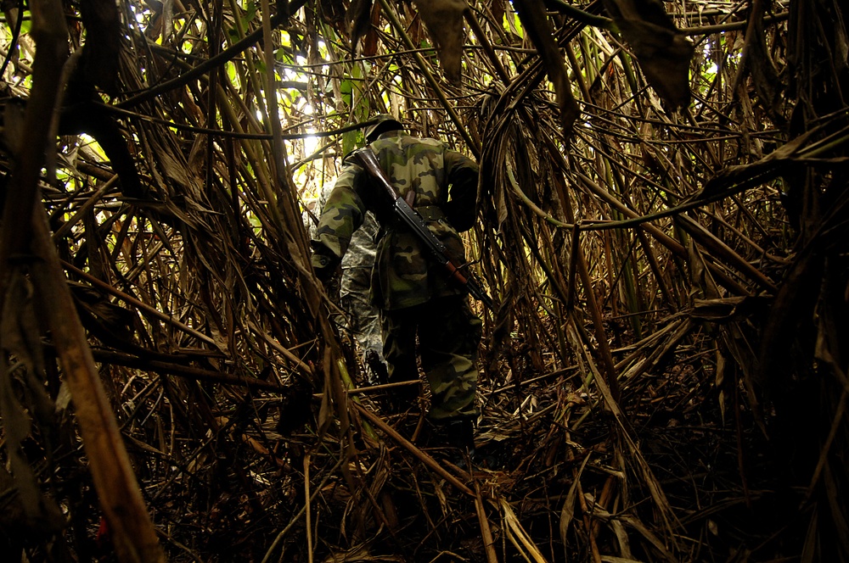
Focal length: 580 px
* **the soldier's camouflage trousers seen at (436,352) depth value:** 2.6 meters
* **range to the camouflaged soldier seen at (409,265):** 2.5 meters
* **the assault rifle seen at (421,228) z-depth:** 2.6 meters
